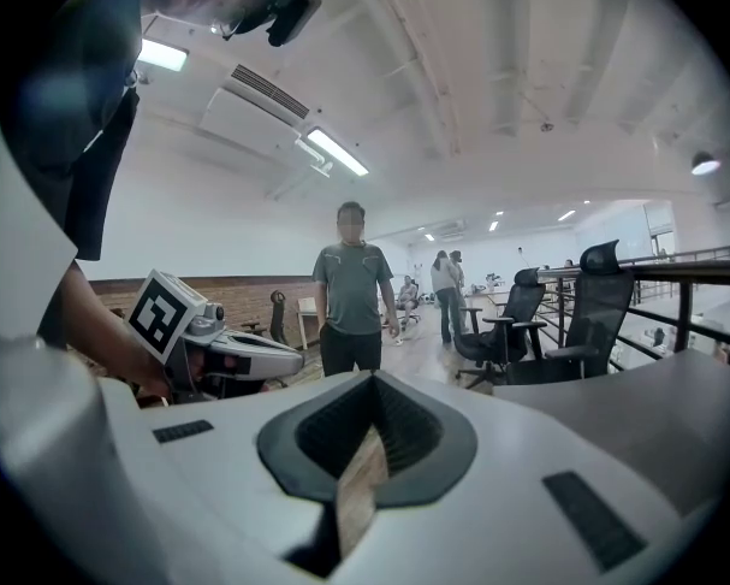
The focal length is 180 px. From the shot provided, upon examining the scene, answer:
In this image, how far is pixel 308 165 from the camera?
6.959ft

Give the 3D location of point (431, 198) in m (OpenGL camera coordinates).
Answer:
(1.236, 1.773, -3.038)

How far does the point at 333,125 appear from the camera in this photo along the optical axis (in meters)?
2.028

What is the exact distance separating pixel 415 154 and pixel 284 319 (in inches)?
150.87

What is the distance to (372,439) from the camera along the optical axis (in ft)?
3.612

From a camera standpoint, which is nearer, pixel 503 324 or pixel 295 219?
pixel 503 324

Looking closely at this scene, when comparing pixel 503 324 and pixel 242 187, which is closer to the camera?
pixel 503 324

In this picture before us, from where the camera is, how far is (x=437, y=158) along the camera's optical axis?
9.249 ft

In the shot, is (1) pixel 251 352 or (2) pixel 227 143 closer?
(1) pixel 251 352

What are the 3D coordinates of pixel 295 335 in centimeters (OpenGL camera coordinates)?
(-128.5, -79.1, -321.2)

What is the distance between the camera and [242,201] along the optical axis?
235.4cm

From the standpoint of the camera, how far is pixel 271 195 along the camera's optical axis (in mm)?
2668

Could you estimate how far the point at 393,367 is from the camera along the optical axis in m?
2.241

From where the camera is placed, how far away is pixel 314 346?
11.609ft

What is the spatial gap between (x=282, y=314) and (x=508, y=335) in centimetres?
237.3

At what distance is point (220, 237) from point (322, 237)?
2.026 metres

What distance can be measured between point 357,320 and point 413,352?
1.913 metres

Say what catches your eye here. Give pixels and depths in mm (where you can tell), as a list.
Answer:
- railing (684,306)
- person (349,293): 1097 mm
